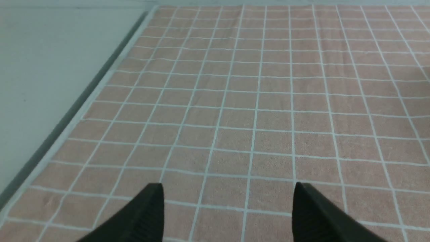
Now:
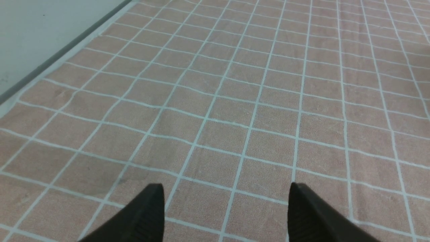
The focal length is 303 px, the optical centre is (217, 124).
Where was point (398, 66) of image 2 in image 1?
[389, 98]
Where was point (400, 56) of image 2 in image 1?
[390, 86]
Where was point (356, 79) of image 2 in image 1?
[347, 124]
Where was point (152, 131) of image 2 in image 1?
hidden
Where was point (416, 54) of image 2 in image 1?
[405, 80]
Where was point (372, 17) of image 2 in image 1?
[354, 41]
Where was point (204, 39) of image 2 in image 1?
[187, 100]
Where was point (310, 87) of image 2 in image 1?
[301, 142]
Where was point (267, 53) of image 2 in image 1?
[252, 108]
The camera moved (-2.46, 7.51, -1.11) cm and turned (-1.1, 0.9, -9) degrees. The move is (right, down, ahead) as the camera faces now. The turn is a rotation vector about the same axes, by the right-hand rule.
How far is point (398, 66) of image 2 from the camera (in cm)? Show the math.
Same point in image 1: (389, 98)
Lens distortion: small
Without the rotation = (389, 98) rotated by (1.1, -0.9, 9) degrees = (385, 119)
Parallax in y = 119 − 66 = 53 px
Pixels from centre = 119 − 124 = -5 px
Depth = (focal length × move down − pixels from centre × move ahead) / parallax = (303 × 7.51 − (-5) × (-1.11)) / 53 = (2275.53 − 5.55) / 53 = 2269.98 / 53 = 42.8 cm
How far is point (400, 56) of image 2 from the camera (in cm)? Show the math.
Same point in image 1: (390, 86)
Lens distortion: small
Without the rotation = (390, 86) rotated by (1.1, -0.9, 9) degrees = (388, 107)
Parallax in y = 107 − 56 = 51 px
Pixels from centre = 107 − 124 = -17 px
Depth = (focal length × move down − pixels from centre × move ahead) / parallax = (303 × 7.51 − (-17) × (-1.11)) / 51 = (2275.53 − 18.87) / 51 = 2256.66 / 51 = 44.2 cm
